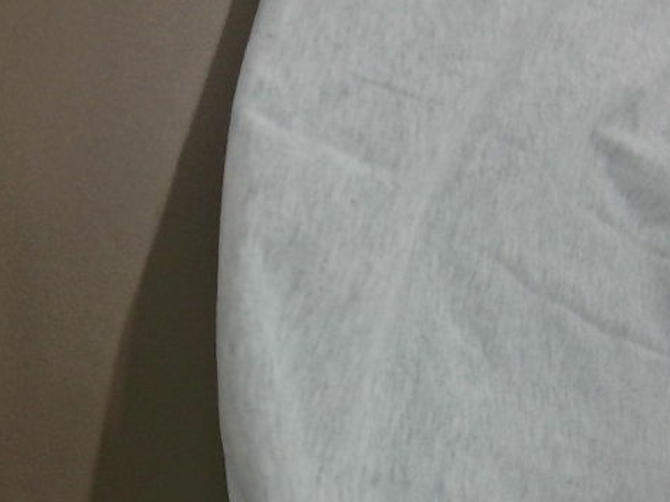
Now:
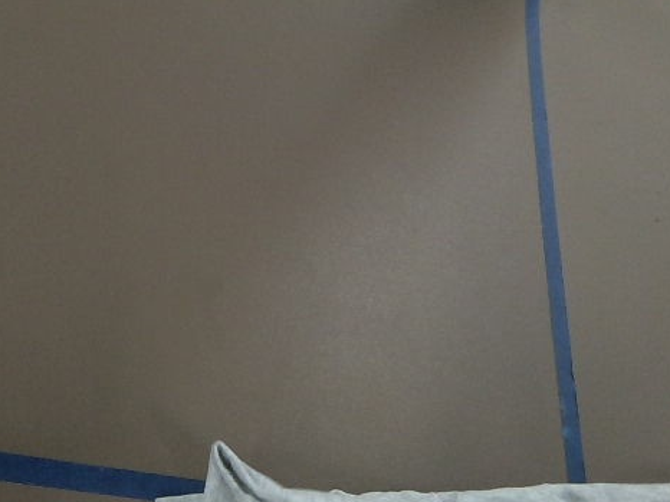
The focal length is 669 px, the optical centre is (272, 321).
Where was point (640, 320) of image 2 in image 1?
out of view
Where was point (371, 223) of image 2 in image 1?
out of view
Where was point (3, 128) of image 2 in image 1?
out of view
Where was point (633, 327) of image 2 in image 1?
out of view
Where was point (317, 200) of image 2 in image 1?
out of view
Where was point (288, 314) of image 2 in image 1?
out of view
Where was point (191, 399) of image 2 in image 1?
out of view
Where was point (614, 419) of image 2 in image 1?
out of view
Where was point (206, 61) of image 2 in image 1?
out of view
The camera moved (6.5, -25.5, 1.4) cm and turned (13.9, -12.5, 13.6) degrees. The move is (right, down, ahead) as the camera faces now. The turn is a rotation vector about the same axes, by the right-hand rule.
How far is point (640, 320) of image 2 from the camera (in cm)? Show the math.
In image 1: out of view, so can't triangulate
Depth by eye ≈ 34.7 cm
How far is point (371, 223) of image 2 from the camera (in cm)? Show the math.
In image 1: out of view, so can't triangulate
Depth by eye ≈ 32.3 cm
